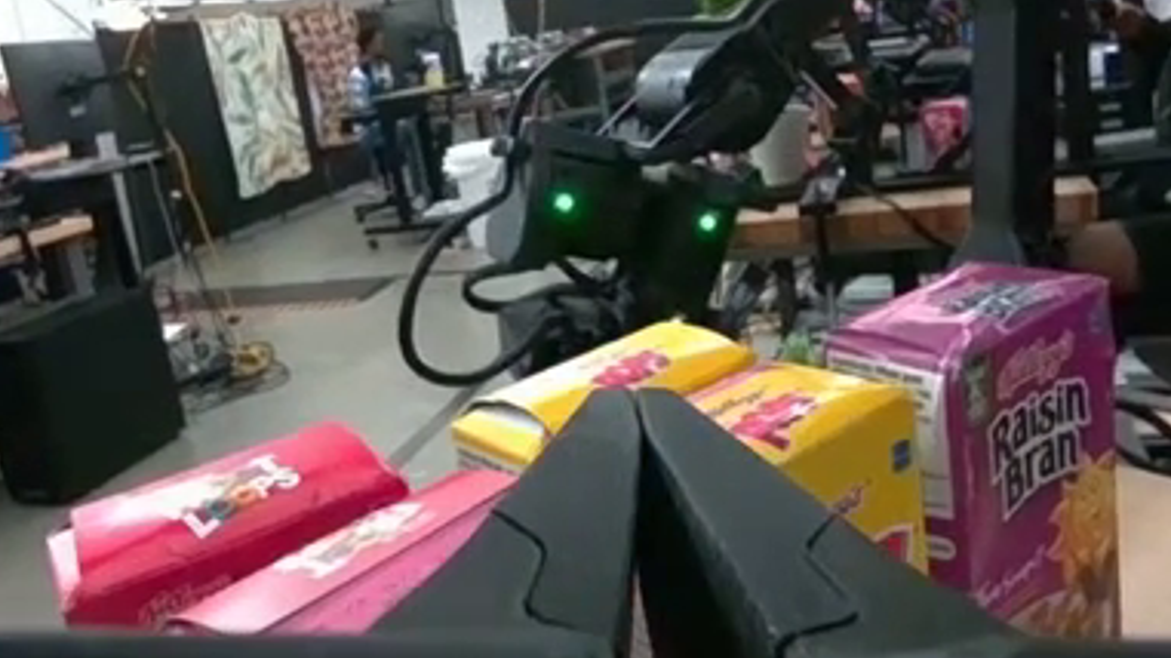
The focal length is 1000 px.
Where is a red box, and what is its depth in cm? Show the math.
Pixel: (164, 542)
Endpoints: (58, 586), (393, 471)
Size in the image = sqrt((393 - 58)^2 + (586 - 471)^2) = 354 px
True size ≈ 7.1 cm
Distance = focal length * true size / size in the image = 1000 * 7.1 / 354 = 20.1 cm
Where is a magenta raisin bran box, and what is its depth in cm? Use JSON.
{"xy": [991, 342], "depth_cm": 24.5}
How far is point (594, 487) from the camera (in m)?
0.08
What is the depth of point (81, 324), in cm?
324.4
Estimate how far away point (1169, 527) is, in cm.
36.3
